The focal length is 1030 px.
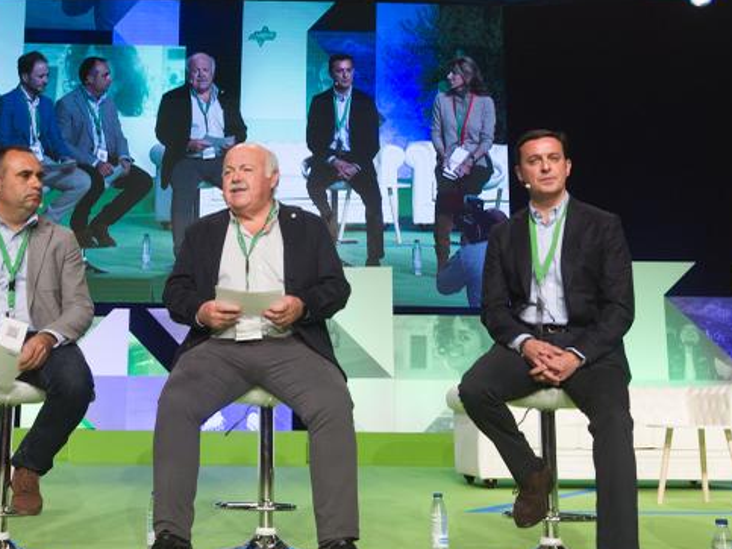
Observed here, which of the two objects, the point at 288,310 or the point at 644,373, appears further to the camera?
the point at 644,373

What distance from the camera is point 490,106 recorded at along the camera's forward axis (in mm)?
9726

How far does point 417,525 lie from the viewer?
457 cm

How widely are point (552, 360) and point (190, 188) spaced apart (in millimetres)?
6622

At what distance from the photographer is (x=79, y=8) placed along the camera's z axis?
9462mm

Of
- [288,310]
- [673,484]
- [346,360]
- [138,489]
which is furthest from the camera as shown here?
[346,360]

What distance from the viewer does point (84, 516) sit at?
14.8 feet

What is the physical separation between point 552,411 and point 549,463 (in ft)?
0.57

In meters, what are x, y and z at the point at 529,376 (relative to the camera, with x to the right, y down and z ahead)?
(0.51, 0.32, 3.36)

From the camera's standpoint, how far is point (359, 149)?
9536 millimetres

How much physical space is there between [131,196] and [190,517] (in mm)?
6643

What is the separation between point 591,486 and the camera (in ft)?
23.9

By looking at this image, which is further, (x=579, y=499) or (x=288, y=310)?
(x=579, y=499)

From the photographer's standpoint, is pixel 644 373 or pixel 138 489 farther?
pixel 644 373

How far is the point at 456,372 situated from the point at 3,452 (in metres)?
6.42

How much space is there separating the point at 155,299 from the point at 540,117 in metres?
4.11

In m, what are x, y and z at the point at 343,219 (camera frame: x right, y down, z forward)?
(-0.22, -0.51, 9.48)

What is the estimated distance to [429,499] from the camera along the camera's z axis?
5.79 metres

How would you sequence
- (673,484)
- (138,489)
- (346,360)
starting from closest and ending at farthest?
(138,489) < (673,484) < (346,360)

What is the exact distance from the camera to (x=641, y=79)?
10321 millimetres

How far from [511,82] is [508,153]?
32.4 inches

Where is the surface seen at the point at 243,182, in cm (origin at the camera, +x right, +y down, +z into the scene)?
(-42, -31, 347)

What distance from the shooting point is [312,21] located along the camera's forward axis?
9.70 meters
